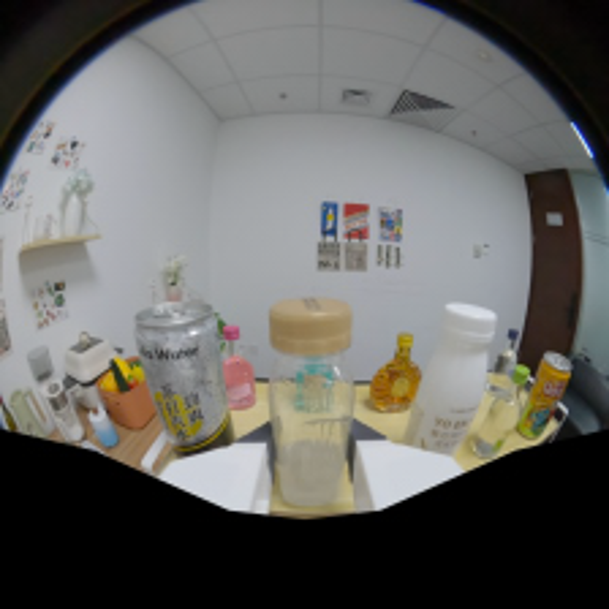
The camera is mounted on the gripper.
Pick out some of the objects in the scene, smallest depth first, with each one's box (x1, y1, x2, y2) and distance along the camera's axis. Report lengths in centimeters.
1. silver soda can: [136, 302, 234, 454]; 11.2 cm
2. white plastic bottle: [405, 304, 498, 454]; 12.1 cm
3. amber liquor bottle: [370, 332, 421, 413]; 24.1 cm
4. pink glass bottle: [223, 326, 256, 411]; 24.7 cm
5. orange basket: [95, 375, 158, 430]; 50.8 cm
6. white flower vase: [166, 285, 182, 302]; 123.9 cm

